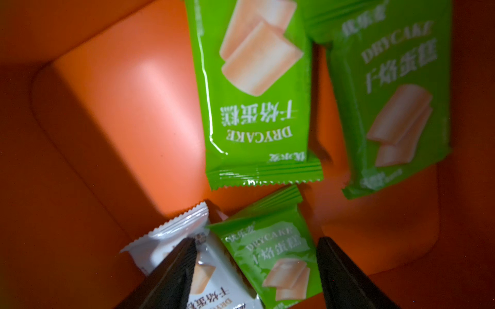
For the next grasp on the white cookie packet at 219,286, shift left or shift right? left
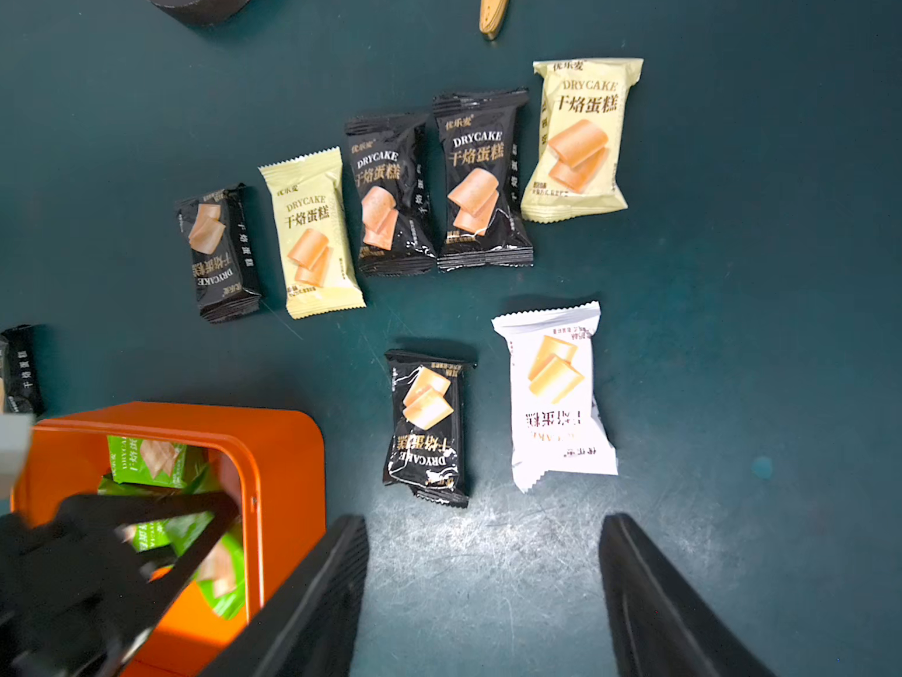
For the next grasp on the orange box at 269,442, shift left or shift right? left
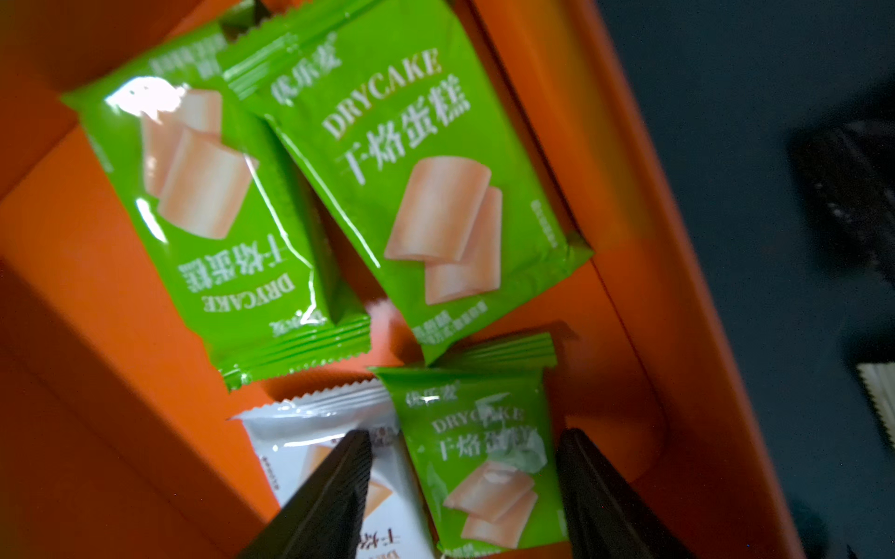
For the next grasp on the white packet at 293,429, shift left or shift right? left
